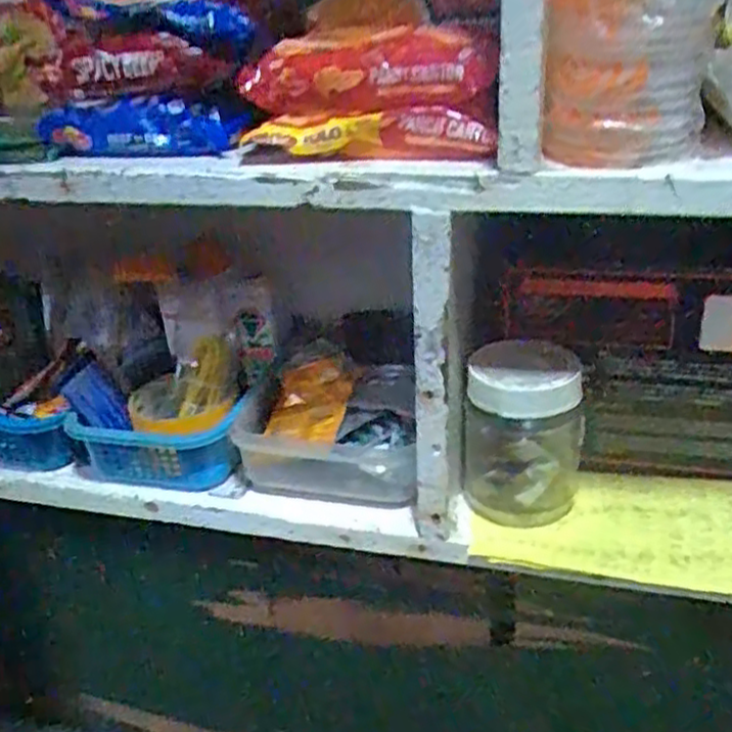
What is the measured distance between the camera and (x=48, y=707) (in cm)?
109.7

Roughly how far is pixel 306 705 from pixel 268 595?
0.201m

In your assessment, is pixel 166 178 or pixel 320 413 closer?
pixel 166 178

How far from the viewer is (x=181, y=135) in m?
0.449

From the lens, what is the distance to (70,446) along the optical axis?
1.871ft

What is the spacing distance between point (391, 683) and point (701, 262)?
28.20 inches

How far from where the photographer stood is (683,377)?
0.489 m

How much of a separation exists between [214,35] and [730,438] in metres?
0.399

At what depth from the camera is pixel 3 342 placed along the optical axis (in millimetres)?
685

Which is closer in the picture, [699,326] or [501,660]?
[699,326]

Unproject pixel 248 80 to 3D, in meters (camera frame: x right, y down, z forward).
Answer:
(-0.065, -0.159, 0.421)

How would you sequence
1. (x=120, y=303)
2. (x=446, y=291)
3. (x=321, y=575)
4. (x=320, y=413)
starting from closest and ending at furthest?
(x=446, y=291), (x=320, y=413), (x=120, y=303), (x=321, y=575)

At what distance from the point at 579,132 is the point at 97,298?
419mm

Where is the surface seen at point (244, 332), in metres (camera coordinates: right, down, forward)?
(-0.099, -0.027, 0.620)

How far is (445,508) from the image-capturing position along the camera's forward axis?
0.478 meters

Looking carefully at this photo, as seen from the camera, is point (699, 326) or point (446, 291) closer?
point (446, 291)

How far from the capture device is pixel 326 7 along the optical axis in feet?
1.515

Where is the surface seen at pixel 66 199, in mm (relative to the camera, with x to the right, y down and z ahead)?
(-182, -101, 461)

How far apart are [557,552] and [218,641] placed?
64.9 cm

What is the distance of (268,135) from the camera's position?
41.2 centimetres

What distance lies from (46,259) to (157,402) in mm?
136

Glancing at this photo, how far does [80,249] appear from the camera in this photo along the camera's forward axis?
0.546 metres

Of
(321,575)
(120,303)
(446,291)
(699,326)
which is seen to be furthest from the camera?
(321,575)
